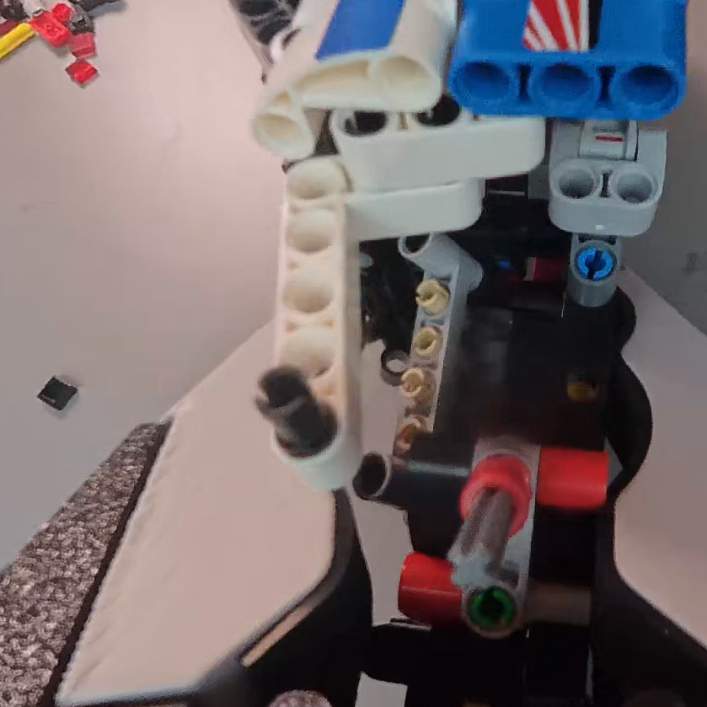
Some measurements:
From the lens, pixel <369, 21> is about 2.7 in away.
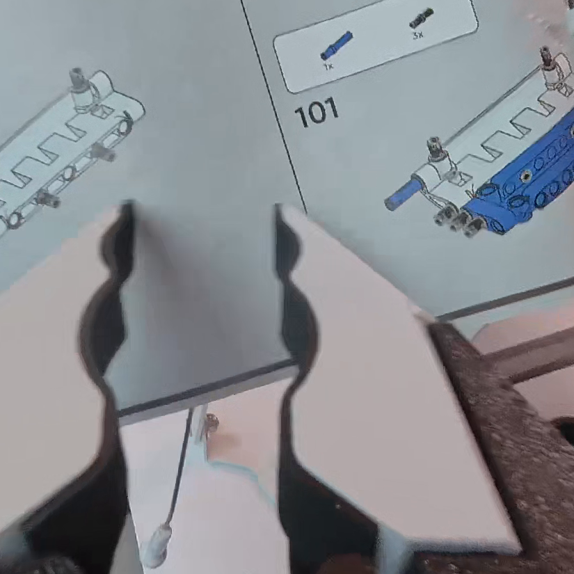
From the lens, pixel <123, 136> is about 5.5 in away.
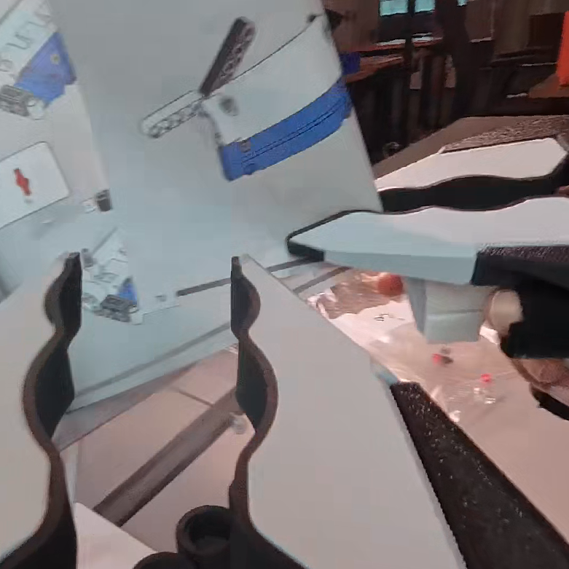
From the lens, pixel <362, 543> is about 2.8 in away.
